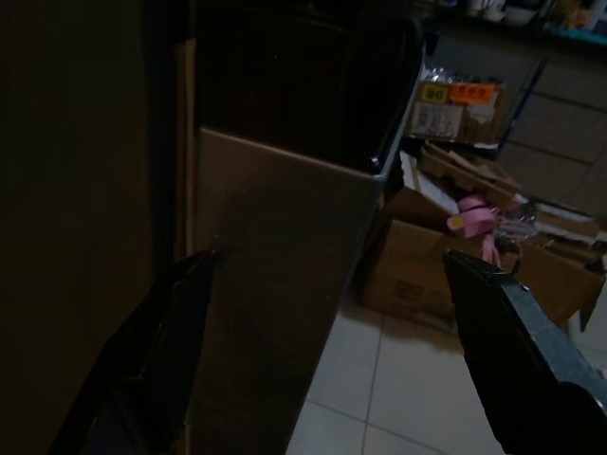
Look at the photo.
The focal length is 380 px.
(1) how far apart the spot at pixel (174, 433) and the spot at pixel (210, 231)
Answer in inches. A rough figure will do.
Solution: 2
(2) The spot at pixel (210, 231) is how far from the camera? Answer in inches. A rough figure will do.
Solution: 4
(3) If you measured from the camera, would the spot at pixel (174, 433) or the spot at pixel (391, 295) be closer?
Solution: spot at pixel (174, 433)
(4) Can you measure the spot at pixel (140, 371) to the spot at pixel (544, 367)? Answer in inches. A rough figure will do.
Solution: 3
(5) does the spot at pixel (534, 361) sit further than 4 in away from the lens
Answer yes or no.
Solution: no
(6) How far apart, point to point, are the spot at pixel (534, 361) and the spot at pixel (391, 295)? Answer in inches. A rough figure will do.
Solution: 39
